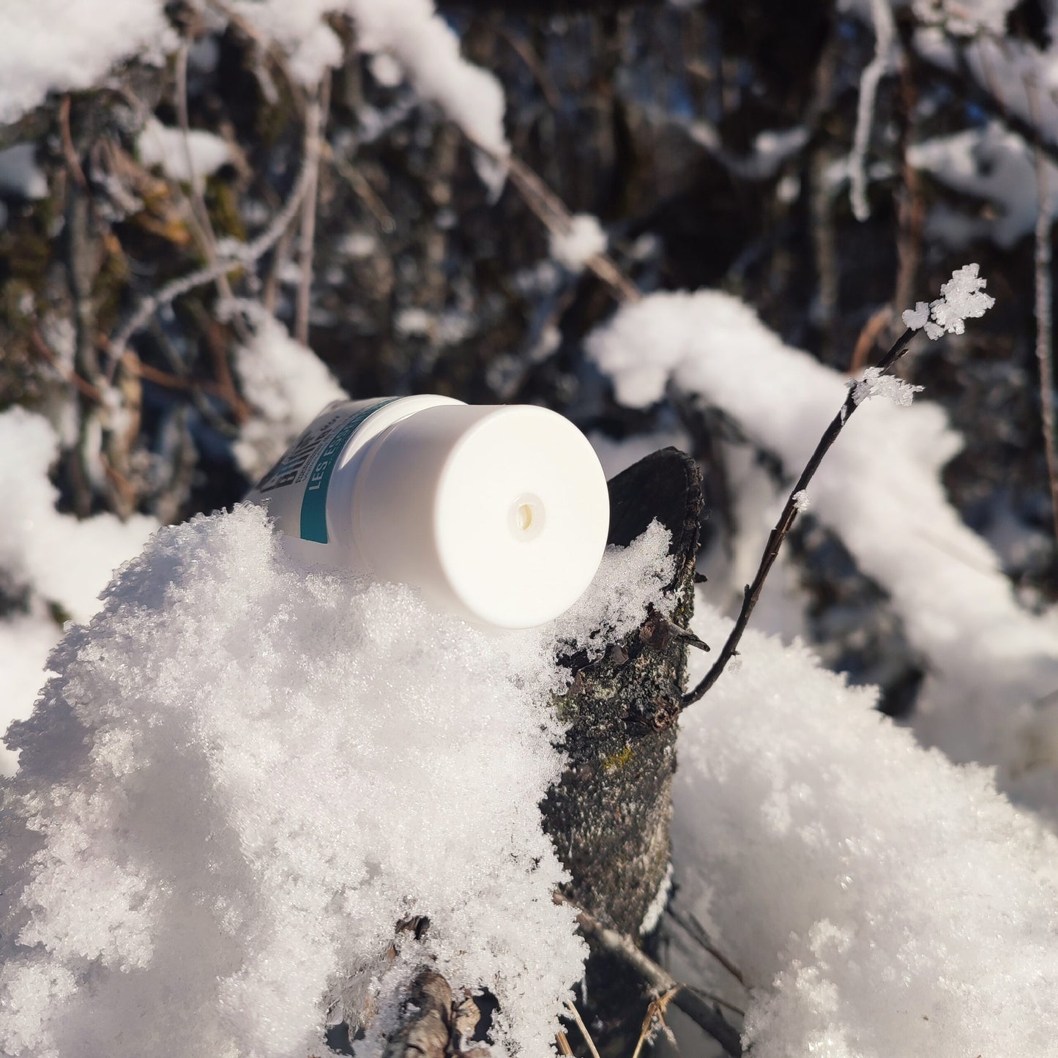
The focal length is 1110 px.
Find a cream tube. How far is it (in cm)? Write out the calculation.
Location: (446, 504)
Edges: (269, 472), (605, 532)
Apparent span = √((605 - 269)² + (532 - 472)²) = 341 px
Real span ≈ 6.2 cm
Distance = focal length · real span / apparent span = 1110 · 6.2 / 341 = 20.2 cm
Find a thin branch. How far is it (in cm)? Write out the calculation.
Location: (788, 523)
Edges: (690, 705), (909, 327)
Apparent span = √((909 - 690)² + (705 - 327)²) = 437 px
Real span ≈ 7.9 cm
Distance = focal length · real span / apparent span = 1110 · 7.9 / 437 = 20.1 cm
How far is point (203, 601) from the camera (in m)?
0.199
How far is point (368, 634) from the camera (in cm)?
19.7
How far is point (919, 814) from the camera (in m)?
0.229
